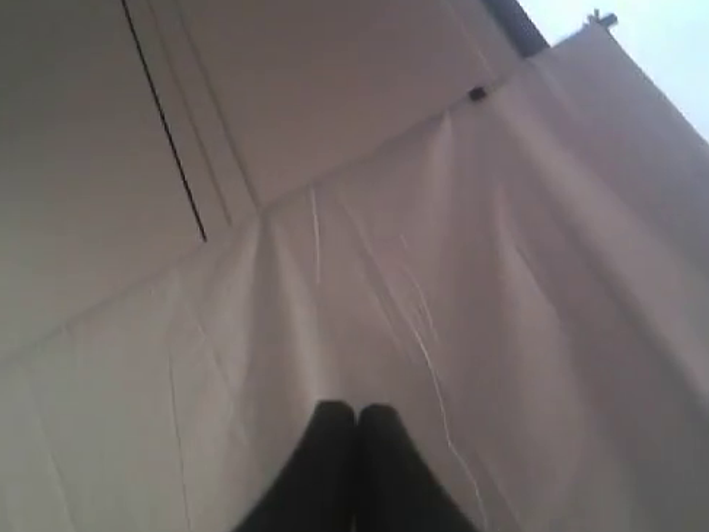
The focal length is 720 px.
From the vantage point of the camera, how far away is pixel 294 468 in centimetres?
9.2

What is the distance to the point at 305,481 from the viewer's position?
0.291ft

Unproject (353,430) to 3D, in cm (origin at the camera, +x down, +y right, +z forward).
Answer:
(2.4, 0.0, 10.5)

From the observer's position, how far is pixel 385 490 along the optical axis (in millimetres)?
89

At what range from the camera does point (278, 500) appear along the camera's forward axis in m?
0.084

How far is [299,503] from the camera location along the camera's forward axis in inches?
3.30

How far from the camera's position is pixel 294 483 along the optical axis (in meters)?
0.089

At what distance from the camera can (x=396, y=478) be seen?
0.298 ft

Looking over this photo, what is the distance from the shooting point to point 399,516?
0.083 meters

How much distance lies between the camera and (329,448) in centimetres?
9.7

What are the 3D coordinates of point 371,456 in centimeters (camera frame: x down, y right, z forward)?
(2.6, 0.2, 9.7)
